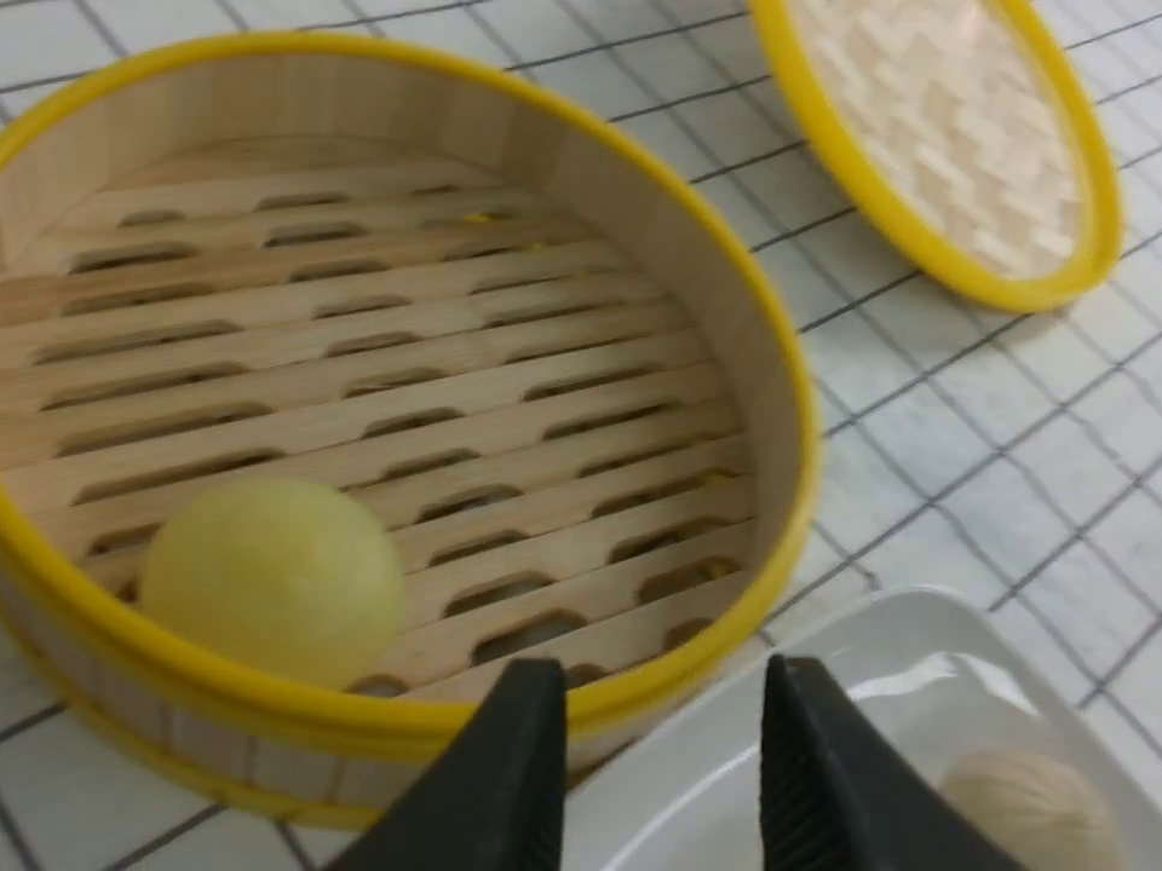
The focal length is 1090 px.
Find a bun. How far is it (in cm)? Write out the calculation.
Location: (269, 580)
Edges: (153, 538), (403, 610)
Size in the image = √((403 - 153)² + (610 - 538)²) = 260 px
Real size ≈ 5.5 cm
Distance = focal length · real size / size in the image = 1090 · 5.5 / 260 = 23.1 cm
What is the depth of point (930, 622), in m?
0.32
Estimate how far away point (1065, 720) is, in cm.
32.1
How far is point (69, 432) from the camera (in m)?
0.25
